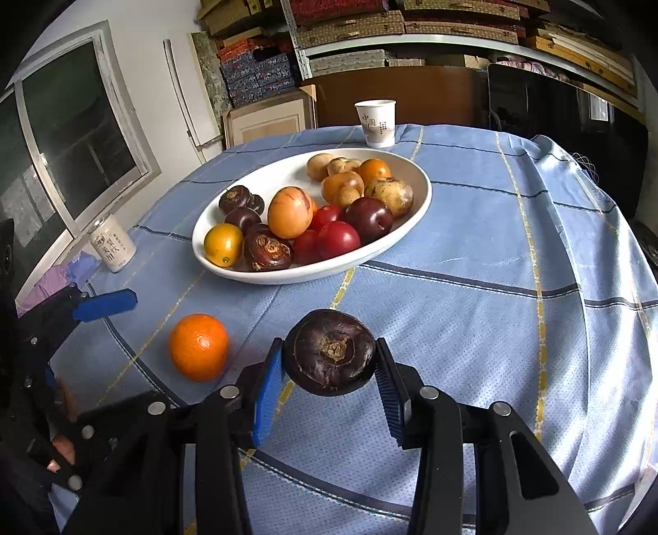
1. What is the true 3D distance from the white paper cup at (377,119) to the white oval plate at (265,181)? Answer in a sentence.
As the crow flies, the white paper cup at (377,119) to the white oval plate at (265,181) is 221mm.
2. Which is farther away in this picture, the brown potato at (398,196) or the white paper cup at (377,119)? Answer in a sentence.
Out of the brown potato at (398,196) and the white paper cup at (377,119), the one further from the camera is the white paper cup.
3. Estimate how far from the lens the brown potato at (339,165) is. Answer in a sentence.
The camera sees the brown potato at (339,165) at a depth of 281mm.
